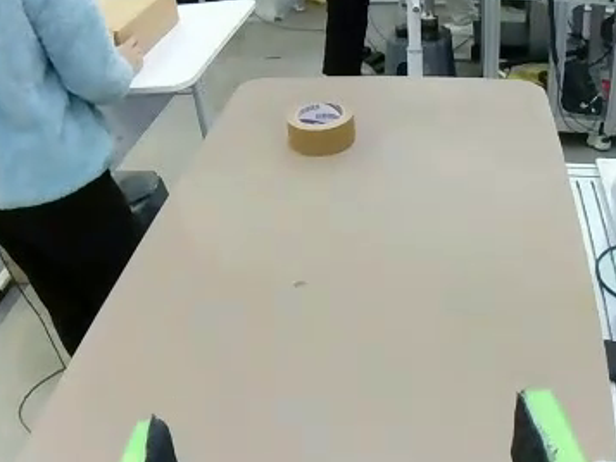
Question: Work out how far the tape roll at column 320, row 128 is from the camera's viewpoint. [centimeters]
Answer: approx. 96.3 centimeters

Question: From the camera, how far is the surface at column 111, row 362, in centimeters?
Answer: approx. 67.7 centimeters

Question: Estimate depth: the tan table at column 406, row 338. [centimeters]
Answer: approx. 67.0 centimeters

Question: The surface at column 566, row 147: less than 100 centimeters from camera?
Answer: no

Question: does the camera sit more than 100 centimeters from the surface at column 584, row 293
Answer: no

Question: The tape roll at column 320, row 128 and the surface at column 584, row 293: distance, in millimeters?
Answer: approx. 472 millimeters

